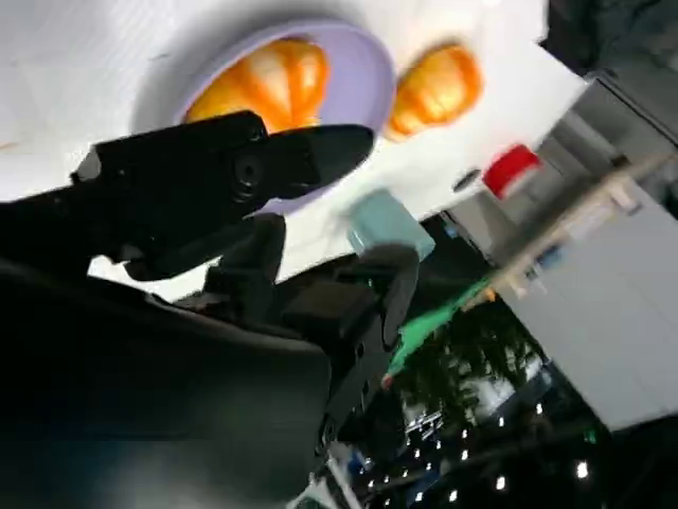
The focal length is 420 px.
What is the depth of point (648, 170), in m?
1.836
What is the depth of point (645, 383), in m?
2.304
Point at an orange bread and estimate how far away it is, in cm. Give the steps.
Pixel: (434, 87)
Opposite edges: (418, 59), (440, 125)
Size in the image = √((440 - 418)² + (125 - 59)²) = 70 px
Physical size ≈ 6.1 cm
Depth = focal length × physical size / size in the image = 420 × 6.1 / 70 = 36.6 cm
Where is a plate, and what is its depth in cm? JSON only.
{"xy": [366, 74], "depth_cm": 31.2}
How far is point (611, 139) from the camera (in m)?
1.883
